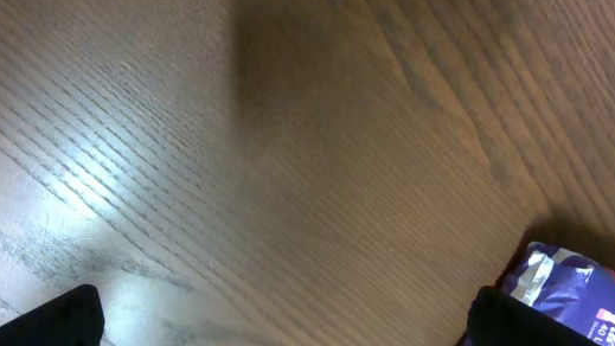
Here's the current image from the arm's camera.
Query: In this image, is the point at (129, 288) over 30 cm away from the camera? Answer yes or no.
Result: No.
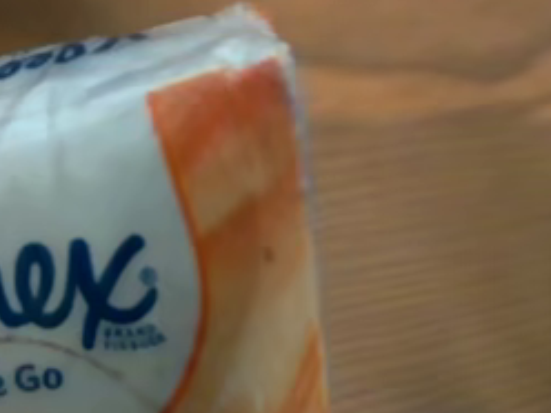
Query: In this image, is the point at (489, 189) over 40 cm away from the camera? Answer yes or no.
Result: No.
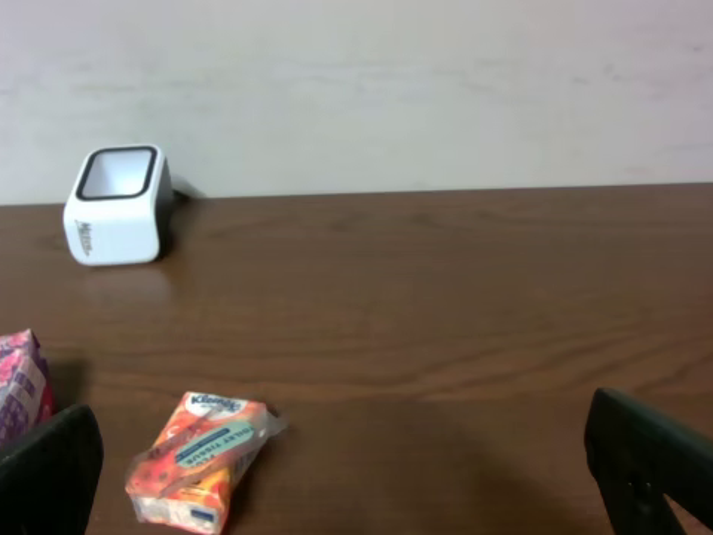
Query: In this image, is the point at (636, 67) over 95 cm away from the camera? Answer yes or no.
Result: No.
